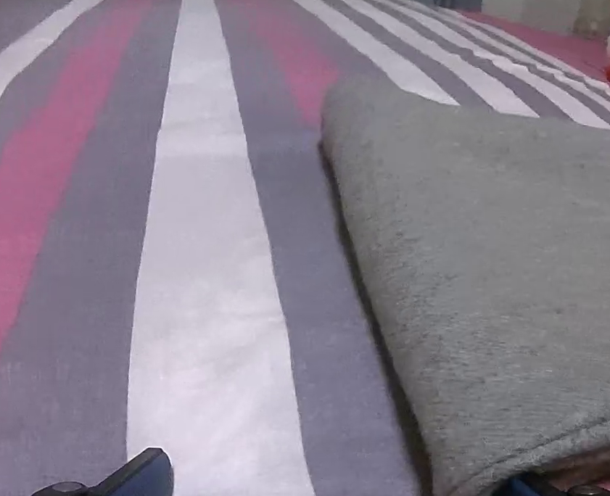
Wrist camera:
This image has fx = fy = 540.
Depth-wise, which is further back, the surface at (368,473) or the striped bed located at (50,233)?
The striped bed located at (50,233)
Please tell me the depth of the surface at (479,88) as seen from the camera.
526 millimetres
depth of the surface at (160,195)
253 millimetres
